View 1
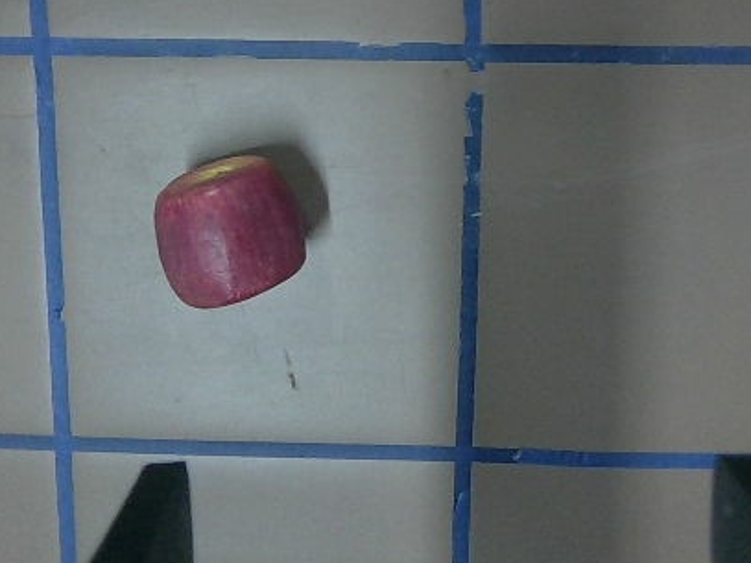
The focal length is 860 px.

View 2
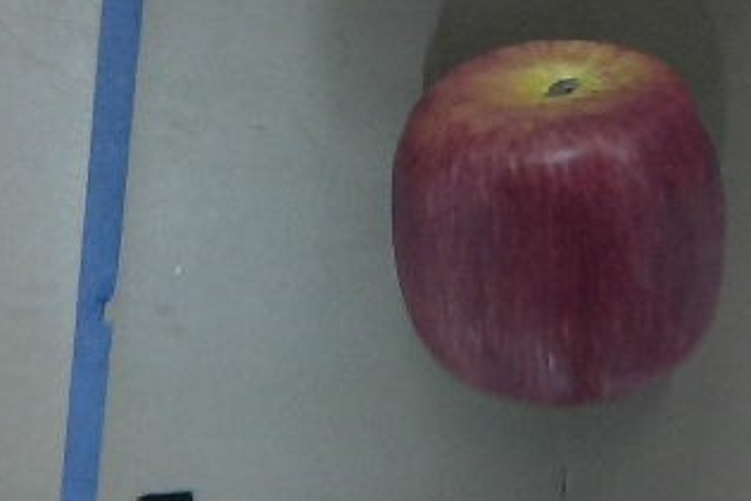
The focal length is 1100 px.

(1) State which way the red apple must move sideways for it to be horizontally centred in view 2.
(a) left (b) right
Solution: (a) left
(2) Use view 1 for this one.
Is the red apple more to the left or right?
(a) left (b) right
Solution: (a) left
